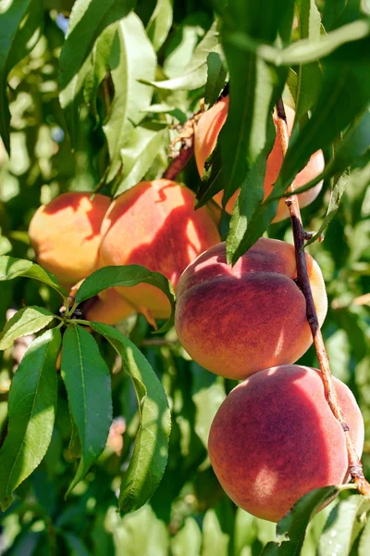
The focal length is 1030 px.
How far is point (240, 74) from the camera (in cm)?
41.3
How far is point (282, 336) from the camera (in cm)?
53.9
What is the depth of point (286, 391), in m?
0.520
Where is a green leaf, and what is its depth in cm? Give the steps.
Pixel: (148, 428)
Opposite edges: (115, 328), (150, 497)
Size in pixels = sqrt((150 - 115)^2 + (497 - 328)^2) = 173 px
Physical size: about 8.3 cm
Depth = focal length * physical size / size in pixels = 1030 * 8.3 / 173 = 49.4 cm
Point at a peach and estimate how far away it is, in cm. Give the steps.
Pixel: (280, 439)
Opposite edges: (227, 491), (341, 382)
Size in pixels = sqrt((341 - 227)^2 + (491 - 382)^2) = 158 px
Physical size: about 7.9 cm
Depth = focal length * physical size / size in pixels = 1030 * 7.9 / 158 = 51.5 cm
